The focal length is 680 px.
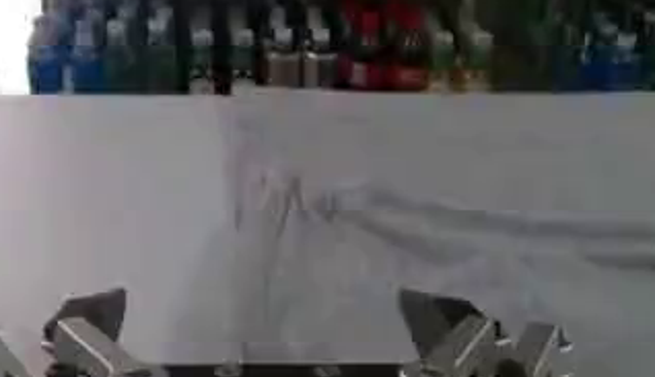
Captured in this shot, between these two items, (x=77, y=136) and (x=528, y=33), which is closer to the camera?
(x=77, y=136)

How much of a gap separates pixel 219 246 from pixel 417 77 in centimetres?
100.1

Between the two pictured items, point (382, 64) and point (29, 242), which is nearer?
point (29, 242)

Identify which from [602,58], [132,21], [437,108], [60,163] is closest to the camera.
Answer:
[60,163]

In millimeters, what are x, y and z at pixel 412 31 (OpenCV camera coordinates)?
(148, -280, 1230)

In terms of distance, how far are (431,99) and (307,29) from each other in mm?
811

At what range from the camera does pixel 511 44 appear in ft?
4.202

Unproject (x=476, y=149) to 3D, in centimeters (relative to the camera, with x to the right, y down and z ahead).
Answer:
(8.5, -2.4, 41.3)

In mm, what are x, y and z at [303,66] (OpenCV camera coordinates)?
(-46, -222, 1235)

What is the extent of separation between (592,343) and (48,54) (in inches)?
43.62

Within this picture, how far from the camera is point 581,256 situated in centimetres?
33.2

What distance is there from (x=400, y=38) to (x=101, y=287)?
1028mm

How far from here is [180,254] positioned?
0.303 meters

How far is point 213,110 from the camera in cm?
42.9

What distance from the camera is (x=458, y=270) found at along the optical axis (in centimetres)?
31.4

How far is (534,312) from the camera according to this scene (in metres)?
0.295

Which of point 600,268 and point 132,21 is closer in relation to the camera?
point 600,268

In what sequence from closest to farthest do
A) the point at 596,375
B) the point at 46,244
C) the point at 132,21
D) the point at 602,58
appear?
the point at 596,375 → the point at 46,244 → the point at 132,21 → the point at 602,58

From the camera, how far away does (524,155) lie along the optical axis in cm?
41.0

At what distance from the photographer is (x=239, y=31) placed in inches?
47.59

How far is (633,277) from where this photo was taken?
323mm

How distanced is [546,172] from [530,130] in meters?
0.052

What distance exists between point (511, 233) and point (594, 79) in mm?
1076
